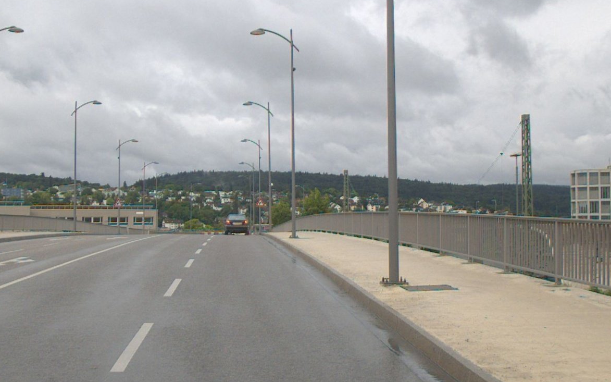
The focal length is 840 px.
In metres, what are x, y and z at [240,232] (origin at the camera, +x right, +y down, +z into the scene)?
(-4.41, 2.65, 57.11)

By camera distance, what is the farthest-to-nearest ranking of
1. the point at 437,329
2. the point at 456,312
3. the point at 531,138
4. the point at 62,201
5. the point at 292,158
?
1. the point at 62,201
2. the point at 531,138
3. the point at 292,158
4. the point at 456,312
5. the point at 437,329

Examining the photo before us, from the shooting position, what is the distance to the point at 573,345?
21.6 feet

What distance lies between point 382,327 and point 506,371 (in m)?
2.62

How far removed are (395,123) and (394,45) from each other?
1249mm

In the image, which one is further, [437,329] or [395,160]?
[395,160]

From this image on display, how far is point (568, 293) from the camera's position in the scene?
10474mm

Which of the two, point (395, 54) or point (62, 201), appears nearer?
point (395, 54)

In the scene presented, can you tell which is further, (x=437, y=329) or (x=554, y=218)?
(x=554, y=218)

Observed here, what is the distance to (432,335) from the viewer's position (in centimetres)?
823

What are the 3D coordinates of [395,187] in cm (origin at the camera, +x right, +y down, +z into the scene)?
(147, -5, 1386)

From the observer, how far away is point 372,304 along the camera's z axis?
1122cm

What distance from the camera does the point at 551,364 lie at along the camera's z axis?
5.76 meters

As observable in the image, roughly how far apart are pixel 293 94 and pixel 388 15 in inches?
893

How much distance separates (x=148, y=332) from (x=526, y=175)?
4471 cm

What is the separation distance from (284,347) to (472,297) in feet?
11.3

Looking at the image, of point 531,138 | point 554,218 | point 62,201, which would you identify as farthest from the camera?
point 62,201

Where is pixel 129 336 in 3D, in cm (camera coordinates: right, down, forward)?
(-167, 131, 788)

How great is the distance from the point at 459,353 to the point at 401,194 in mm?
6887

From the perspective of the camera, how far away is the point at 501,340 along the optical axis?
6.97 m

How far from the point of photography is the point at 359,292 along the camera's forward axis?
13.1 m

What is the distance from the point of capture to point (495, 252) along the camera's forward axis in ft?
54.0

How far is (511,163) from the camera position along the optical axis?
6217 centimetres
